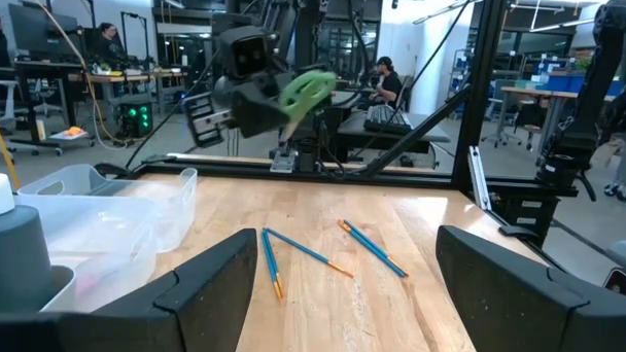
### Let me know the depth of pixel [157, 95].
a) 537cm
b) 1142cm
a) 537cm

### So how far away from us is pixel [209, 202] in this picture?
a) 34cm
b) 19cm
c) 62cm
c) 62cm

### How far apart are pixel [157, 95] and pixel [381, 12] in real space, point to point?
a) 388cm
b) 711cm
a) 388cm

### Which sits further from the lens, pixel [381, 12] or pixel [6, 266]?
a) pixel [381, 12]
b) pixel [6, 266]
a) pixel [381, 12]

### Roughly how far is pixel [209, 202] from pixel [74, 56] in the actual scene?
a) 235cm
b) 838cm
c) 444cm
c) 444cm

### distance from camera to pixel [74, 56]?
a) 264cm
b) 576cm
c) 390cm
c) 390cm

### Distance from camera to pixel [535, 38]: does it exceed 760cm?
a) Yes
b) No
b) No

